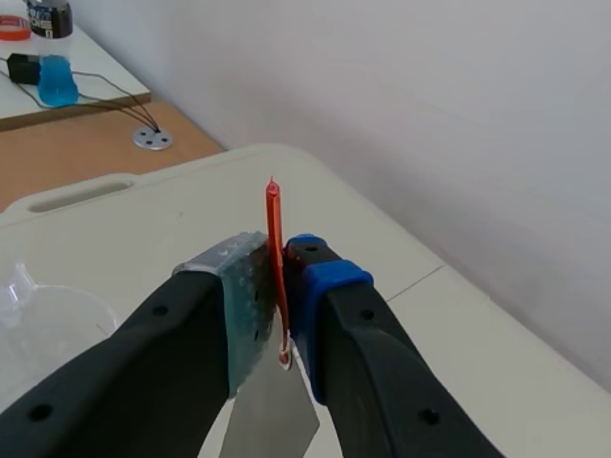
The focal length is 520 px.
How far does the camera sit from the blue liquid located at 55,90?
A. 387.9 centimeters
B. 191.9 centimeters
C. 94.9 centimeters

C

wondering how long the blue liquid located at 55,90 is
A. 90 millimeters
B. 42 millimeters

A

